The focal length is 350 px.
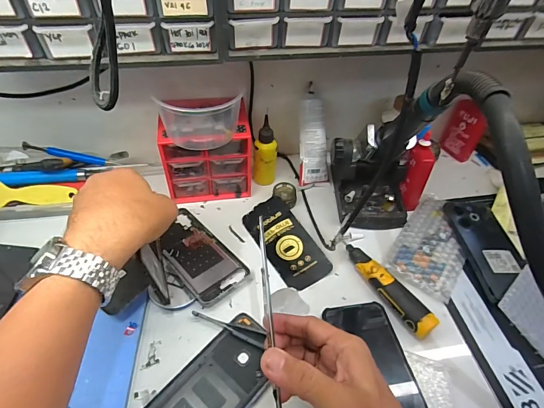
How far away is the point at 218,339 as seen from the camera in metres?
0.40

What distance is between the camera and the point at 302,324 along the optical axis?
0.32 metres

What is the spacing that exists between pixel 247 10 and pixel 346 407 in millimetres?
348

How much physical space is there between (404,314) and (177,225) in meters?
0.32

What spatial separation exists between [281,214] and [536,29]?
39.1cm

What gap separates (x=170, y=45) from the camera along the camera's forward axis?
1.153 feet

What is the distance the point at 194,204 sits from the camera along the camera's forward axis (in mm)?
538

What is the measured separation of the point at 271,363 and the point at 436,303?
28.9cm

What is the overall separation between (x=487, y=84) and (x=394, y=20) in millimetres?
162

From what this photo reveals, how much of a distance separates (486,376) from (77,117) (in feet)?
2.06

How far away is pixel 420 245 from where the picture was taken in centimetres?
49.6

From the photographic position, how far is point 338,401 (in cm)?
22.9

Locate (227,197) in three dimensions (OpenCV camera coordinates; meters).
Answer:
(-0.071, -0.010, 0.555)

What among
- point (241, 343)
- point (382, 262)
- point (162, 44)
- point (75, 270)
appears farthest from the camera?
point (382, 262)

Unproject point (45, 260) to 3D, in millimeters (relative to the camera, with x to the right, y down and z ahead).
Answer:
(-169, 42, 259)

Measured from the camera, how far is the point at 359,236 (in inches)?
19.90

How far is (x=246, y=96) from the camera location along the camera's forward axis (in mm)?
536

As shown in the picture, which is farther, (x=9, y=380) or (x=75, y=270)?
(x=75, y=270)

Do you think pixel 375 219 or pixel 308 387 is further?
pixel 375 219

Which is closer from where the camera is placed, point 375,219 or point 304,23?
point 304,23

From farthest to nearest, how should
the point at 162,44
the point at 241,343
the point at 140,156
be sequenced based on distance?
the point at 140,156, the point at 241,343, the point at 162,44

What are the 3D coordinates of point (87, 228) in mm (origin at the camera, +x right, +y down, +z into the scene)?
(-150, 20, 283)

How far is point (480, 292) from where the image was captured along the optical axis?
45.6cm
